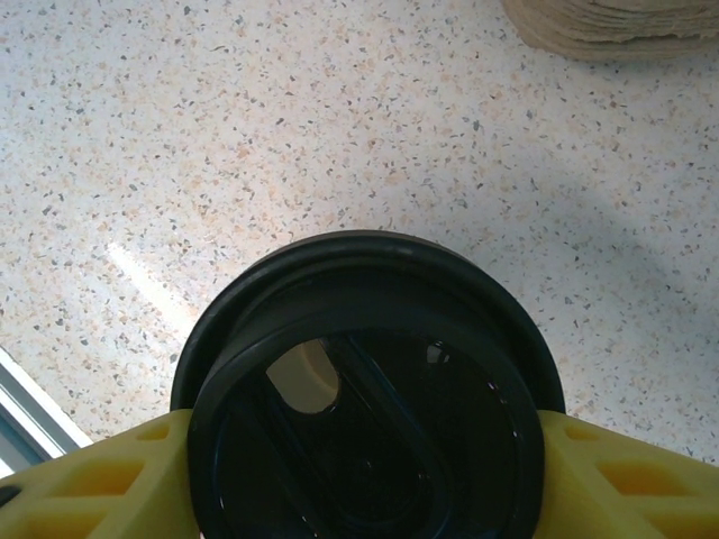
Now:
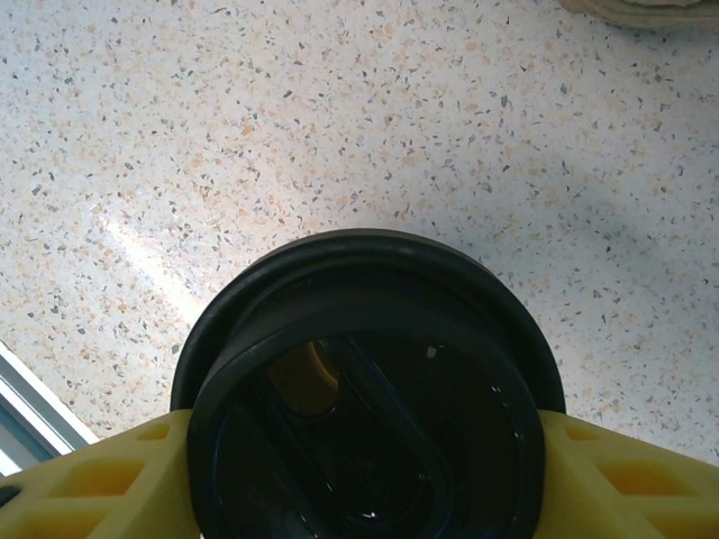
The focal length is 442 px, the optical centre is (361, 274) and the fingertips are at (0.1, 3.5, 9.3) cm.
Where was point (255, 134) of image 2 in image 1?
[250, 157]
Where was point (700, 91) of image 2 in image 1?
[651, 116]
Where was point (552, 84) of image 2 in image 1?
[518, 110]
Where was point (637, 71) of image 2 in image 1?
[594, 98]
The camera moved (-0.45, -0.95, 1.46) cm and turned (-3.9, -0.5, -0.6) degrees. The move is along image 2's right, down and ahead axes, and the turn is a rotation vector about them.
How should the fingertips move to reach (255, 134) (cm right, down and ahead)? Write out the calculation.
In image 1: (250, 157)
Lens distortion: small, but the shift is too small to rely on once the turn is undone
Depth ≈ 20.1 cm
Right of the camera = (x − centre x) × depth / focal length = (255 − 361) × 20.1 / 442 = -4.8 cm
Down from the camera = (y − centre y) × depth / focal length = (134 − 274) × 20.1 / 442 = -6.4 cm
From the fingertips = (right, down, depth) − fingertips = (-4.8, -6.4, 20.1) − (0.1, 3.5, 9.3) = (-4.9, -9.9, 10.8) cm
Between the fingers? no
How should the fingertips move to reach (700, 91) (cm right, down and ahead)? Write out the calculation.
In image 1: (651, 116)
Lens distortion: small
Corrected for the turn = (651, 116) rotated by (3.9, 0.5, 0.6) degrees = (666, 83)
Disparity in x = 666 − 700 = -34 px
Pixels from centre = 666 − 361 = 305 px
Depth = (focal length × move right − pixels from centre × move ahead) / disparity = (442 × (-0.45) − 305 × 1.46) / (-34) = (-198.9 − 445.3) / (-34) = -644.2 / (-34) = 18.9 cm
Right of the camera ≈ 14.7 cm
Down from the camera ≈ -7.9 cm
From the fingertips = (right, down, depth) − fingertips = (14.7, -7.9, 18.9) − (0.1, 3.5, 9.3) = (14.6, -11.4, 9.6) cm
Between the fingers? no
